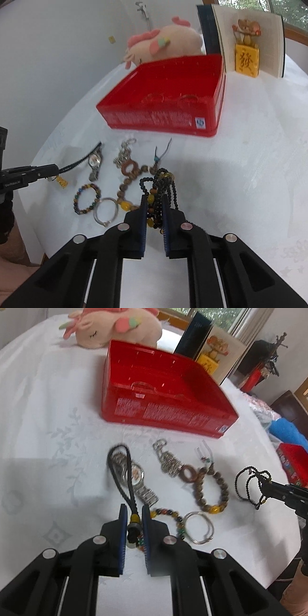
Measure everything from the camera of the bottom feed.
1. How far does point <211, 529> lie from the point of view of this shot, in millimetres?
The depth is 209 millimetres.
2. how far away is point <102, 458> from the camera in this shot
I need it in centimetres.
Approximately 20.3 centimetres.
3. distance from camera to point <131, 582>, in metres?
I'd say 0.139 metres.
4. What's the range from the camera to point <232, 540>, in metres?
0.212 metres from the camera.
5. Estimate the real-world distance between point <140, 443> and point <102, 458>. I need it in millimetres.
Somewhere around 64 millimetres.
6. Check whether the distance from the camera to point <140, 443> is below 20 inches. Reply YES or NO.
YES
